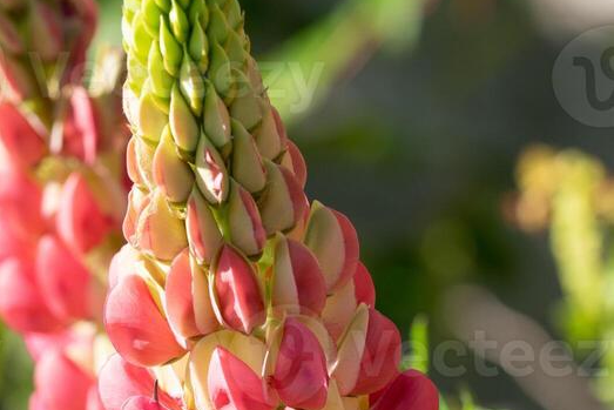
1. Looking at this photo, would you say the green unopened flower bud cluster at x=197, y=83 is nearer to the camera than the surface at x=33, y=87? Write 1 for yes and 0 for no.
1
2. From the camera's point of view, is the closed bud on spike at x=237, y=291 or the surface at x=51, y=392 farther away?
Of the surface at x=51, y=392 and the closed bud on spike at x=237, y=291, the more distant from the viewpoint is the surface at x=51, y=392.
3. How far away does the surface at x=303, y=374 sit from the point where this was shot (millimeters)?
The camera sees the surface at x=303, y=374 at a depth of 315 mm.
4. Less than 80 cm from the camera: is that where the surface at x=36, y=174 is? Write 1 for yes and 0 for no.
1
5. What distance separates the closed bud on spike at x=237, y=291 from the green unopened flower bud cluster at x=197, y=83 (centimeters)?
From the closed bud on spike at x=237, y=291 to the green unopened flower bud cluster at x=197, y=83 it is 3.5 cm.
